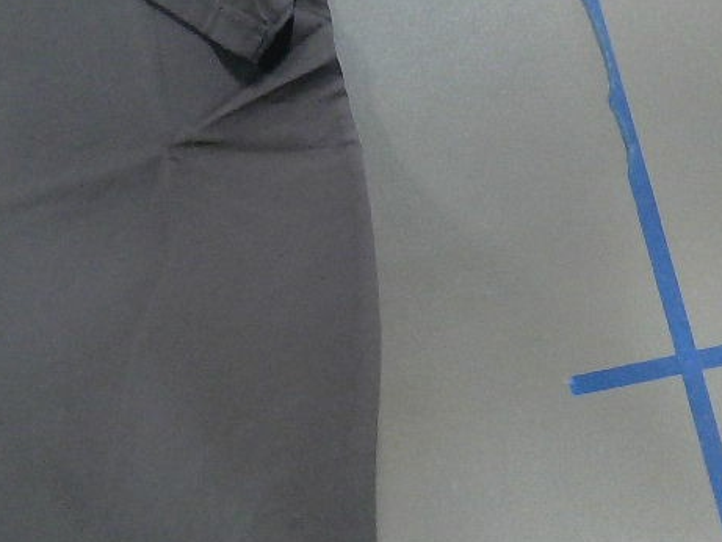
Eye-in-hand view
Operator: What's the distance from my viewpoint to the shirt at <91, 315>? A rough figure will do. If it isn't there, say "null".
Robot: 37 cm
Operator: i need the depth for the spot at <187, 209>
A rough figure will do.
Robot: 38 cm
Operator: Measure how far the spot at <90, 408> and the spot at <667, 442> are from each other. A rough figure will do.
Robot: 29 cm
